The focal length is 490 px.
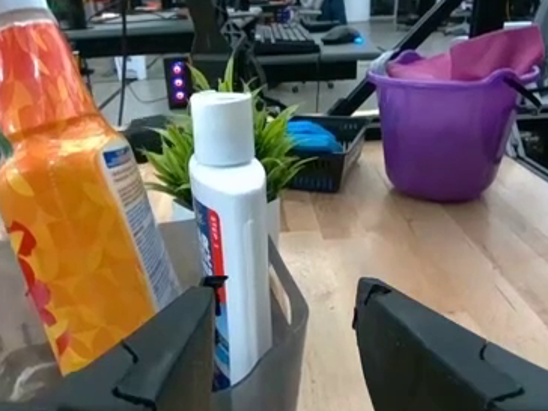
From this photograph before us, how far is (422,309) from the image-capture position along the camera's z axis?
9.0 cm

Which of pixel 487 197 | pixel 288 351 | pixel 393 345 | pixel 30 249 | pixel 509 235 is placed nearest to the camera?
pixel 393 345

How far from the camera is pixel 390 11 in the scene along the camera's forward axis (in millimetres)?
4170

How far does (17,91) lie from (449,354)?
8.15 inches

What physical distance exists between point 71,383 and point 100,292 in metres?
0.165

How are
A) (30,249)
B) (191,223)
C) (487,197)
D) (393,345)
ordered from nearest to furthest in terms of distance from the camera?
1. (393,345)
2. (30,249)
3. (191,223)
4. (487,197)

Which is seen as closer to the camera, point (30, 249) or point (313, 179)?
point (30, 249)

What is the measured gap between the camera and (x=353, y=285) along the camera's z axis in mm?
397

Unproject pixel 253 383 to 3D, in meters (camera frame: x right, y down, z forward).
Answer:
(-0.010, 0.083, 0.227)

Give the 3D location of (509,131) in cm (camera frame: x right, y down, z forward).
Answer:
(23.5, -7.4, 50.5)

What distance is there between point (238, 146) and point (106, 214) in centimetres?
6.7

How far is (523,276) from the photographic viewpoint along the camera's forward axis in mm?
402

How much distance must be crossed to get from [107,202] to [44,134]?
4.0 centimetres

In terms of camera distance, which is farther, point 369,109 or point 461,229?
point 369,109

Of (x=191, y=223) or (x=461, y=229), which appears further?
(x=461, y=229)

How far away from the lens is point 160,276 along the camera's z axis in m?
0.245

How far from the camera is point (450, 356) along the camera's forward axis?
0.071m

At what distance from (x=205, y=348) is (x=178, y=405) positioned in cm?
1.9

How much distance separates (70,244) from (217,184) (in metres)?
0.071

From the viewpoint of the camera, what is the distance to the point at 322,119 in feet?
2.252

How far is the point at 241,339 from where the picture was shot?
0.225 m

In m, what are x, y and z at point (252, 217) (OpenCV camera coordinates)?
(-0.009, 0.005, 0.201)

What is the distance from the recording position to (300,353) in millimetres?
244
